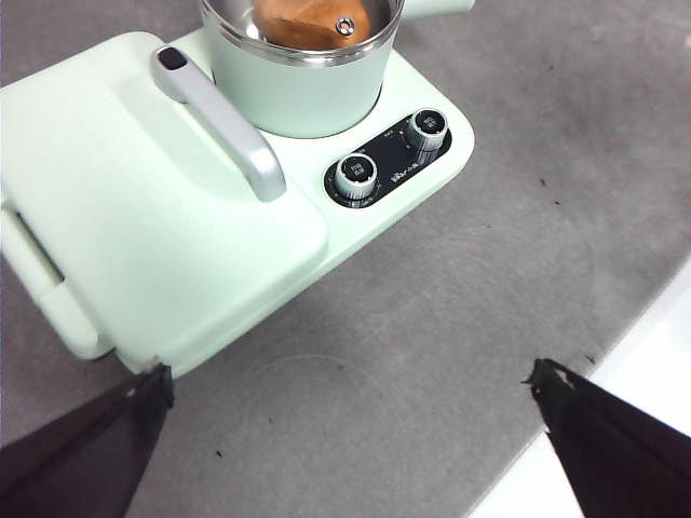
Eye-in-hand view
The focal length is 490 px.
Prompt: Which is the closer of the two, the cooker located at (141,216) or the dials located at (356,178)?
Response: The cooker

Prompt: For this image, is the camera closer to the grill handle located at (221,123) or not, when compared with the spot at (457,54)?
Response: Yes

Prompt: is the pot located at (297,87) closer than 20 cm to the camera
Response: No

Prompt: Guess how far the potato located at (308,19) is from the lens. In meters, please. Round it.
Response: 0.37 m

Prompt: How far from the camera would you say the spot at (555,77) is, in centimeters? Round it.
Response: 58 cm

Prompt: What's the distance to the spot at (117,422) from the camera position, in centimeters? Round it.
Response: 10 cm

